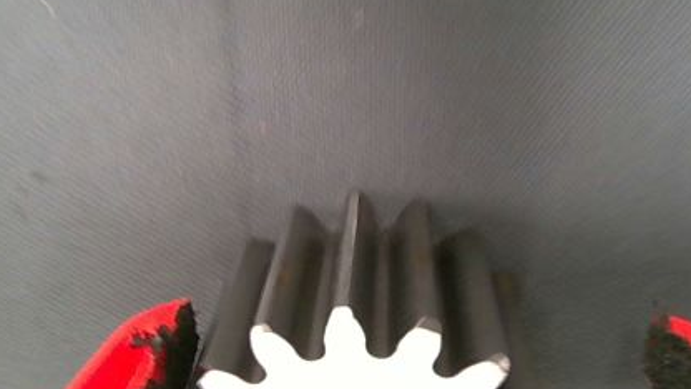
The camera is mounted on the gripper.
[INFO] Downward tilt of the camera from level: 61 deg
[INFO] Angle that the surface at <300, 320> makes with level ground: 82 deg
